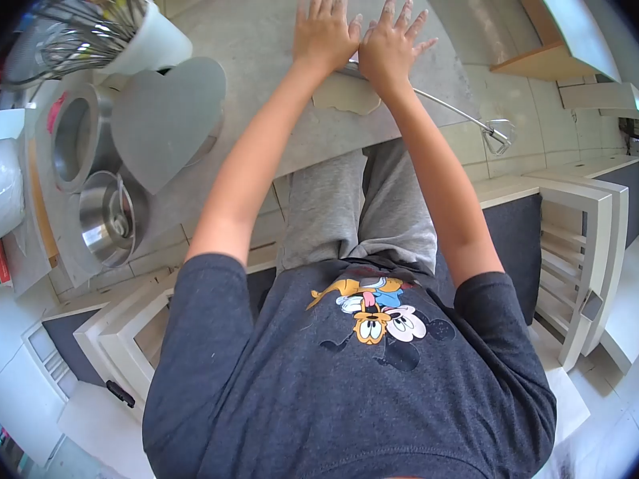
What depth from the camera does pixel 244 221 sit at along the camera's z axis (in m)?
0.227

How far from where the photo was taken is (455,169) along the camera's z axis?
9.00 inches

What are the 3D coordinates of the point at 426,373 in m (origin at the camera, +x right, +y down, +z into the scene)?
(0.084, 0.104, 0.158)

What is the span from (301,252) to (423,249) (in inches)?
9.07

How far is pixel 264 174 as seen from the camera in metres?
0.242

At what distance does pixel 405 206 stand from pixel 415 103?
21.4cm

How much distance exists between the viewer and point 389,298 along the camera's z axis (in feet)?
0.834

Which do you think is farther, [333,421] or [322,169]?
[322,169]

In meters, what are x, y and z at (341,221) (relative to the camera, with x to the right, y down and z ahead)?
(0.034, -0.028, 0.380)

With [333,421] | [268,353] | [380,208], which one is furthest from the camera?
[380,208]

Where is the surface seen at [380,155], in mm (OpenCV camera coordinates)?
(114, -158, 434)

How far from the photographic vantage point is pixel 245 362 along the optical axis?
0.560 feet

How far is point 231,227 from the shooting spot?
0.700ft

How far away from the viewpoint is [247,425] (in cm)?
12.3

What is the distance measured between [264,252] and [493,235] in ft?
2.229

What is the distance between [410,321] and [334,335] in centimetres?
7.4

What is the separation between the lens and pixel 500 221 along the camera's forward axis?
0.538 meters

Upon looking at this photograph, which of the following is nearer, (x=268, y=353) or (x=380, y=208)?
(x=268, y=353)

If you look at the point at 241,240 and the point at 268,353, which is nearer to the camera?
the point at 268,353

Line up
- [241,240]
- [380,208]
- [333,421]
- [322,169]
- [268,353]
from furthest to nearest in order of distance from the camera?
1. [380,208]
2. [322,169]
3. [241,240]
4. [268,353]
5. [333,421]

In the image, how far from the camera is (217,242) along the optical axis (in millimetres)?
206

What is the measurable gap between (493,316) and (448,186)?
0.139 meters

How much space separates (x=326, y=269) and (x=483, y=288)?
228 millimetres
